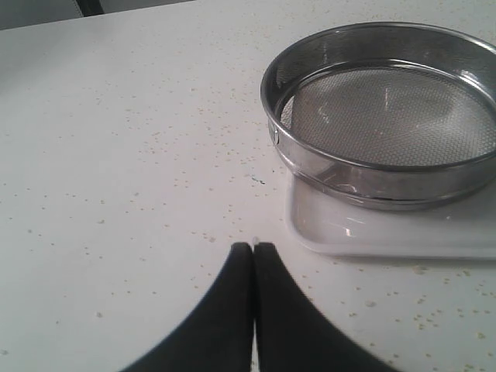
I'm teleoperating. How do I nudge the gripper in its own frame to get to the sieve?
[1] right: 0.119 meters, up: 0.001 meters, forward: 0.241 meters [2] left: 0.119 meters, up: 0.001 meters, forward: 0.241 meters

[1] right: 0.119 meters, up: 0.001 meters, forward: 0.241 meters

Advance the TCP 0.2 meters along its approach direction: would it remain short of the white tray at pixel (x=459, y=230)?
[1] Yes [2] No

[2] No

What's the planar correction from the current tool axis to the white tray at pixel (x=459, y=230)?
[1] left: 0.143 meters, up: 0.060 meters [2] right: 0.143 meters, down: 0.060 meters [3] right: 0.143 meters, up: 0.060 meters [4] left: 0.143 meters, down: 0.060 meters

[2] right: 0.143 meters, down: 0.060 meters

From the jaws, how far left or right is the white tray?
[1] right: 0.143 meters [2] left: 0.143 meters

[1] right: 0.143 meters

